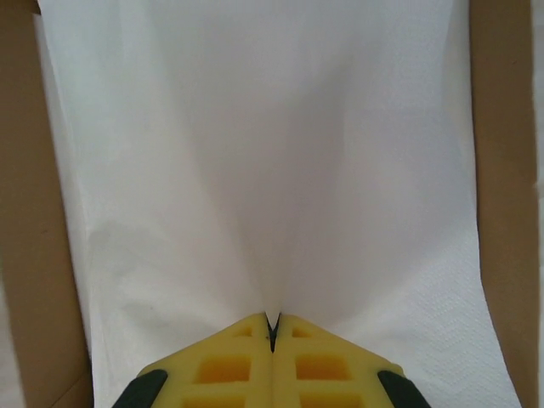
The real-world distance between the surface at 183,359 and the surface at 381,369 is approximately 3.9 centimeters.
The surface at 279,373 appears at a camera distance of 6.3 centimeters.
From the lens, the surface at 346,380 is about 6.1 centimeters away.
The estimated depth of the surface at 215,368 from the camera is 7.1 centimeters.
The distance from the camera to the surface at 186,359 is 6.8 centimeters.
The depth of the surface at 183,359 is 6.8 centimeters.
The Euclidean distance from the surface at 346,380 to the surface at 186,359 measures 3.2 centimeters.
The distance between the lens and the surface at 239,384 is 6.0 centimeters.
